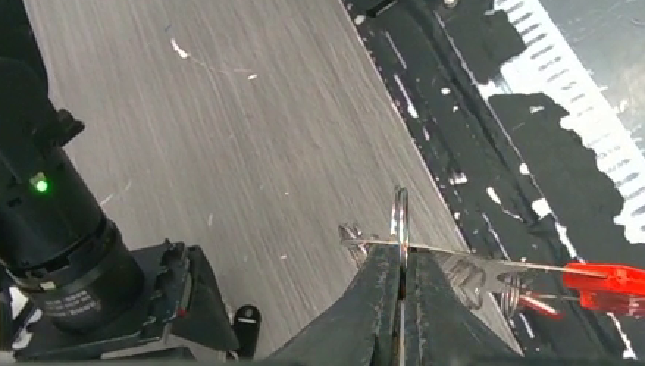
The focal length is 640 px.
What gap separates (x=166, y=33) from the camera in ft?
1.987

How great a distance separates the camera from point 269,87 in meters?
0.536

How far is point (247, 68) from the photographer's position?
551 millimetres

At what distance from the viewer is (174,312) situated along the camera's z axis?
0.377 meters

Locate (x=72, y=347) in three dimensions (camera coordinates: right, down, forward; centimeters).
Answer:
(-13.4, 9.0, 36.6)

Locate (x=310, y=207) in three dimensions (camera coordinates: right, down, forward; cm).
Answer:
(-0.7, 1.9, 48.7)

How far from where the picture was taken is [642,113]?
0.390m

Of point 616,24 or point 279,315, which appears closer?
point 616,24

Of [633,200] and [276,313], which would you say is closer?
[633,200]

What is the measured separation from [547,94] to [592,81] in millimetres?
32

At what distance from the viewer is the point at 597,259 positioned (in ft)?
1.246

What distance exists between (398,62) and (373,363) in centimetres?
42.2

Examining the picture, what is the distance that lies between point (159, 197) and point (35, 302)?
8.18 inches

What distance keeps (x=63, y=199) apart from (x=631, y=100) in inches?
13.41

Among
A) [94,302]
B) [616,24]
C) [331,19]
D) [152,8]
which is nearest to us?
[94,302]

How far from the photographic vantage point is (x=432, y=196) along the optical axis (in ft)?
1.457

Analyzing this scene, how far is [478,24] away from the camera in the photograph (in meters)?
0.460

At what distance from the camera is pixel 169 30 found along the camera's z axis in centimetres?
60.6

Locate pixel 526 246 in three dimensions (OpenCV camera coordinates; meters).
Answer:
(0.134, 0.041, 0.403)

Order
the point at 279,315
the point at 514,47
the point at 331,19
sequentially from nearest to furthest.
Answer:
1. the point at 514,47
2. the point at 279,315
3. the point at 331,19

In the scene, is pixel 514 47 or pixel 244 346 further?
pixel 244 346

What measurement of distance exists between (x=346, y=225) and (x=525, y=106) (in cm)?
15.5

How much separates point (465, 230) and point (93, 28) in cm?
43.1
